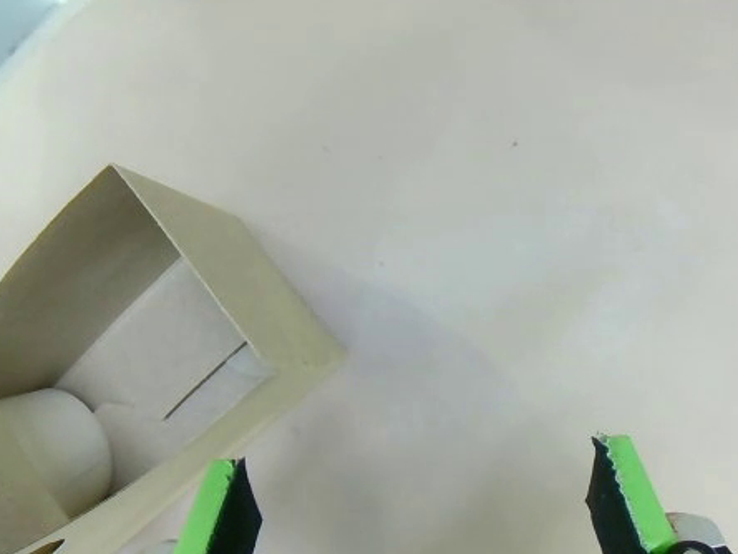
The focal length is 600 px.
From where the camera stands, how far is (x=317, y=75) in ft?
0.86

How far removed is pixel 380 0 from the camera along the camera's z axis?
0.26 meters

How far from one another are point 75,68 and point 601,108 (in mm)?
269

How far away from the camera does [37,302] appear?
205 millimetres

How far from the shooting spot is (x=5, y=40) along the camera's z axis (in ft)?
4.48

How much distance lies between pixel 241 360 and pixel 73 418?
8.5cm

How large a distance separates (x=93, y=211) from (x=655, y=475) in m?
0.23

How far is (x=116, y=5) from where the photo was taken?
291 millimetres

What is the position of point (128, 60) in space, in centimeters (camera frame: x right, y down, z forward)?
(-12.7, -11.3, 28.5)

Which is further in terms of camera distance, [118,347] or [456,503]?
[118,347]

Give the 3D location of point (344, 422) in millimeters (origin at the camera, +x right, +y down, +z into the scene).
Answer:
(-11, 60, 244)

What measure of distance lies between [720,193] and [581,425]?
0.11 meters

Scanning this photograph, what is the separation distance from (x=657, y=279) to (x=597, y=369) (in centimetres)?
4.4

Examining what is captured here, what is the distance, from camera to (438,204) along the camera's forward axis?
244 mm

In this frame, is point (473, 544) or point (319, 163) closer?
point (473, 544)

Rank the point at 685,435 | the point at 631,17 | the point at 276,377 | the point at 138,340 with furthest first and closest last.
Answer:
1. the point at 138,340
2. the point at 631,17
3. the point at 685,435
4. the point at 276,377

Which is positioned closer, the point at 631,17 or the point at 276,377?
the point at 276,377

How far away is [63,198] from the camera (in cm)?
28.4

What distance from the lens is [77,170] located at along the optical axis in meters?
0.28

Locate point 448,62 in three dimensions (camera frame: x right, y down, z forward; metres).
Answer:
(0.034, -0.094, 0.250)

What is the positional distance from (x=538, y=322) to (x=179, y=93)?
0.20m

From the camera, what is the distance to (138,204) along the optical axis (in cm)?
20.2

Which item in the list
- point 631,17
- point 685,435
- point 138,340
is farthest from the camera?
point 138,340
